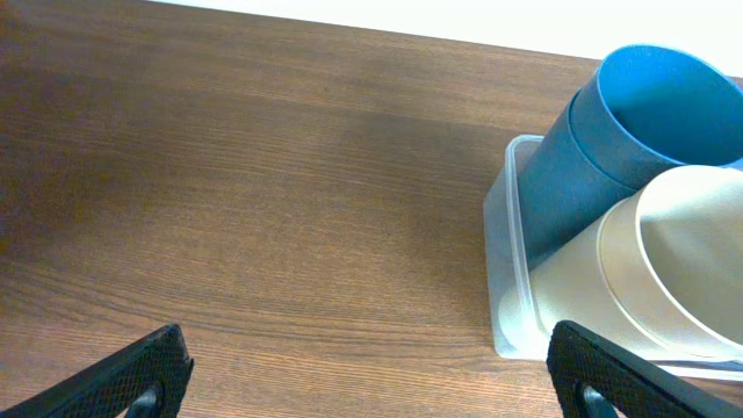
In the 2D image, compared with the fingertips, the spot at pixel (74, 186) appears higher.
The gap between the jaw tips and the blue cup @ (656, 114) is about 28.2 centimetres.
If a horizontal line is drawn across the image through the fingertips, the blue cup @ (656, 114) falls above it.
